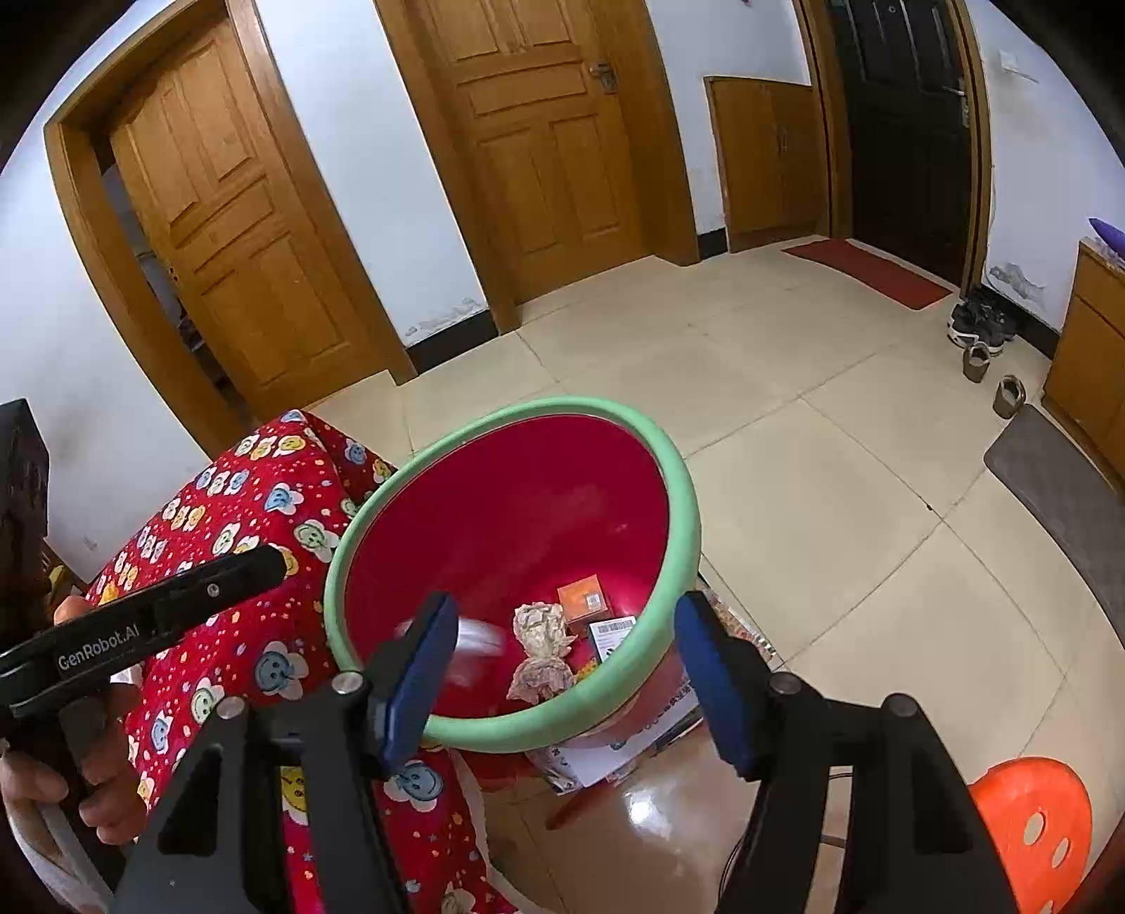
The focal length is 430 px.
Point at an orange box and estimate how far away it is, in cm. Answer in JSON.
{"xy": [582, 596], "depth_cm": 42.5}
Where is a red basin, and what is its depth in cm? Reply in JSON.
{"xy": [686, 521], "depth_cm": 20.7}
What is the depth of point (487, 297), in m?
1.495
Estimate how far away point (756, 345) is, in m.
1.191
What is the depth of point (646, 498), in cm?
29.8
